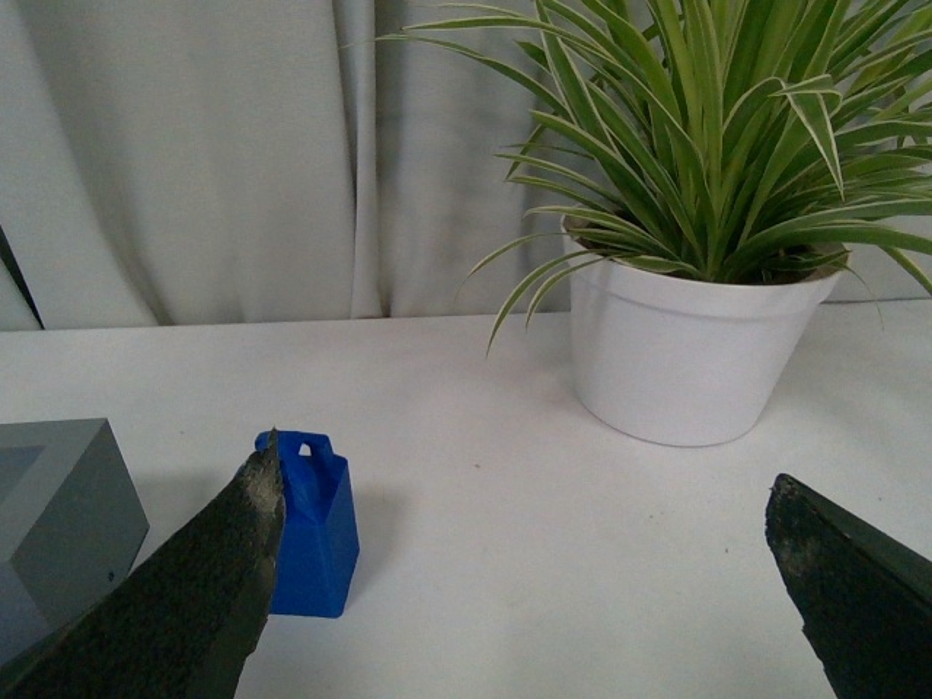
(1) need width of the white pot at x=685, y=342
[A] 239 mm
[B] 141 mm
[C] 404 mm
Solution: [B] 141 mm
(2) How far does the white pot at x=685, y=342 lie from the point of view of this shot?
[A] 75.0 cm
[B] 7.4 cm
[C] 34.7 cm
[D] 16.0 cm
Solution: [C] 34.7 cm
